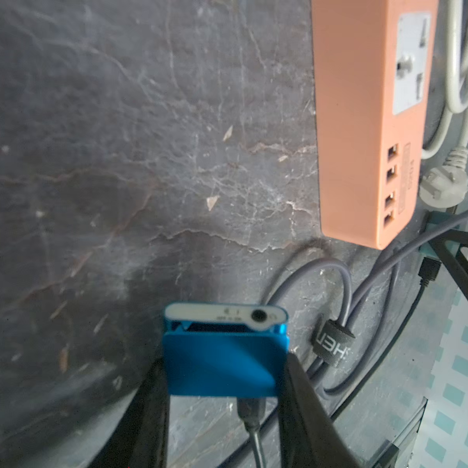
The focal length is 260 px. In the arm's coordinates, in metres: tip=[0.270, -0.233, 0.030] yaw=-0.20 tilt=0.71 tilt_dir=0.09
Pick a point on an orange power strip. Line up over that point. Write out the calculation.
Orange power strip: at (371, 38)
Spot straight below the gripper: (220, 375)
Gap right in the picture: about 0.067 m
Gap up in the picture: about 0.112 m
Picture right, in the arm's axes = (cos(yaw), sin(yaw)) = (cos(-0.20), sin(-0.20)) = (0.980, -0.199)
Picture up, in the arm's axes = (-sin(yaw), cos(yaw)) = (0.199, 0.980)
Move = gap right * picture right + gap up * picture up = 0.067 * (0.980, -0.199) + 0.112 * (0.199, 0.980) = (0.088, 0.096) m
Goal = tip + move = (0.270, -0.233) + (0.088, 0.096) = (0.358, -0.137) m
Length of the move = sqrt(0.088^2 + 0.096^2) = 0.130 m
Lined up already (within 0.02 m)? 0.130 >= 0.02, so no
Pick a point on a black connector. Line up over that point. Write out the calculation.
Black connector: at (431, 265)
Spot straight below the gripper: (220, 375)
Gap right in the picture: about 0.287 m
Gap up in the picture: about -0.040 m, after correcting for the viewing angle (in raw pixels, the point is above the landing spot)
Picture right, in the arm's axes = (cos(yaw), sin(yaw)) = (cos(-0.20), sin(-0.20)) = (0.980, -0.199)
Picture up, in the arm's axes = (-sin(yaw), cos(yaw)) = (0.199, 0.980)
Move = gap right * picture right + gap up * picture up = 0.287 * (0.980, -0.199) + (-0.040) * (0.199, 0.980) = (0.273, -0.096) m
Goal = tip + move = (0.270, -0.233) + (0.273, -0.096) = (0.543, -0.329) m
Length of the move = sqrt(0.273^2 + (-0.096)^2) = 0.289 m
Lined up already (within 0.02 m)? 0.289 >= 0.02, so no
